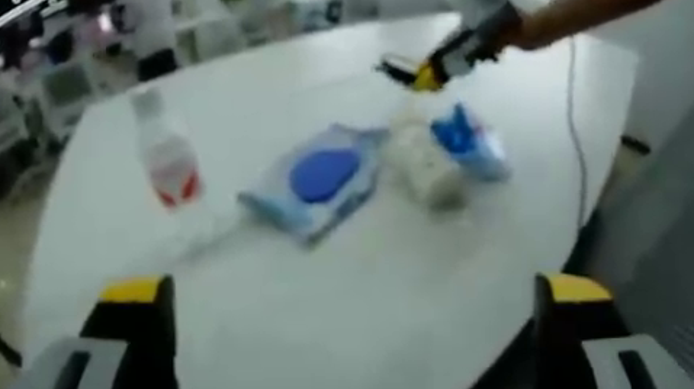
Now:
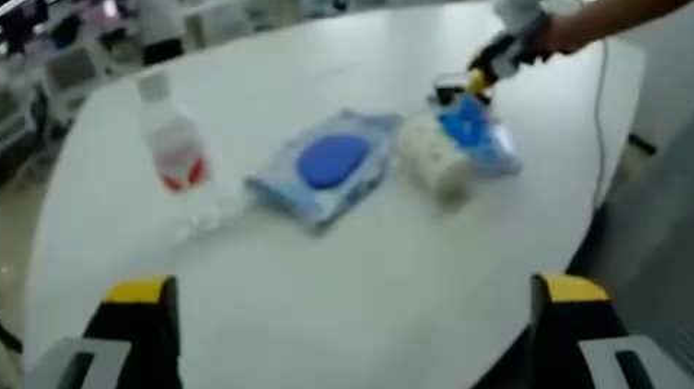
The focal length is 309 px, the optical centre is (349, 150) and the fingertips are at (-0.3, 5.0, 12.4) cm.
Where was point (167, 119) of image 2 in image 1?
[162, 135]
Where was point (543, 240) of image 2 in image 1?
[535, 244]
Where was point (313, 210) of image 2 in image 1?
[305, 224]
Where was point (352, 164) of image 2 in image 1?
[343, 178]
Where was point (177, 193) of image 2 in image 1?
[172, 208]
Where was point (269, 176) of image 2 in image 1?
[262, 191]
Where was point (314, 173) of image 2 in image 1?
[306, 187]
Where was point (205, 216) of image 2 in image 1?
[200, 231]
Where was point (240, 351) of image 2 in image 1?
[236, 361]
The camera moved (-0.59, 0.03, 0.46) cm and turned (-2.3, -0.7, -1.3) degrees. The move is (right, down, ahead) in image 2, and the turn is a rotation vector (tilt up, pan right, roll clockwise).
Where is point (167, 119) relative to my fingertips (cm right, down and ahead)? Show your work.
In image 1: (162, 135)
Lens distortion: too large to triangulate
Depth ≈ 23.4 cm
Right of the camera ≈ -15.8 cm
Down from the camera ≈ -2.7 cm
From the fingertips = (right, down, depth) − fingertips = (-15.8, -2.7, 23.4) − (-0.3, 5.0, 12.4) = (-15.5, -7.7, 11.0) cm
Would closing now pinch that exact spot? no
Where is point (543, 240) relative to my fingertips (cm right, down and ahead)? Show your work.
In image 1: (535, 244)
Lens distortion: too large to triangulate
Depth ≈ 26.1 cm
Right of the camera ≈ 19.9 cm
Down from the camera ≈ 9.1 cm
From the fingertips = (right, down, depth) − fingertips = (19.9, 9.1, 26.1) − (-0.3, 5.0, 12.4) = (20.2, 4.1, 13.7) cm
Would closing now pinch that exact spot? no
